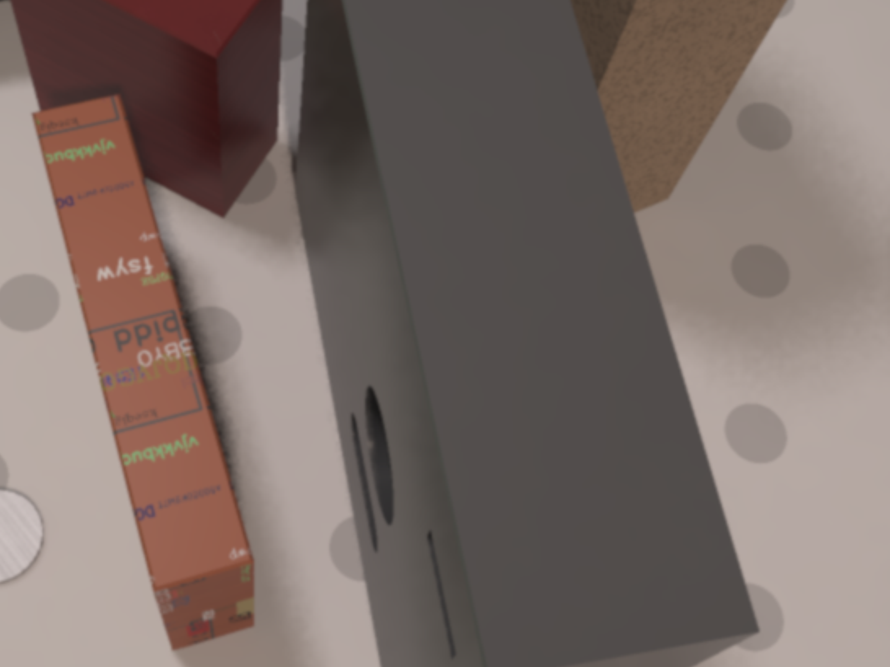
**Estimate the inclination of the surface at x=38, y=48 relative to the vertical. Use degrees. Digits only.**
0

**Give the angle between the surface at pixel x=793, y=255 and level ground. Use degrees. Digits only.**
0

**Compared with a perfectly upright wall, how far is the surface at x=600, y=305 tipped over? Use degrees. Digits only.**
90

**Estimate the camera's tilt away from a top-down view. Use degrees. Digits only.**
25

